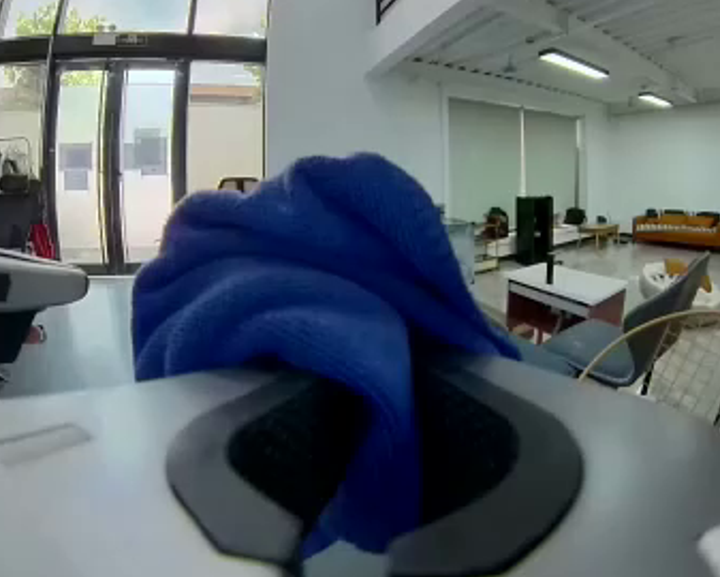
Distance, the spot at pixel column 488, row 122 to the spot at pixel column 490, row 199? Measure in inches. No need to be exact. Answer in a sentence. The spot at pixel column 488, row 122 and the spot at pixel column 490, row 199 are 46 in apart.
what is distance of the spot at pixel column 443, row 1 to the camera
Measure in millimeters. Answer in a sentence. The camera sees the spot at pixel column 443, row 1 at a depth of 1640 mm.
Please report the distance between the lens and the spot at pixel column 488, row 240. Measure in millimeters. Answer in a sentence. In this image, the depth of the spot at pixel column 488, row 240 is roughly 4372 mm.
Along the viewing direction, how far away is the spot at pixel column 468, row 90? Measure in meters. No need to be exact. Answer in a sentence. In camera coordinates, the spot at pixel column 468, row 90 has a depth of 3.66 m.
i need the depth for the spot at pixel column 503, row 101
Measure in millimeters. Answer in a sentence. Relative to the camera, the spot at pixel column 503, row 101 sits at a depth of 3894 mm.
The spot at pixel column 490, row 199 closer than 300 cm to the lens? nope
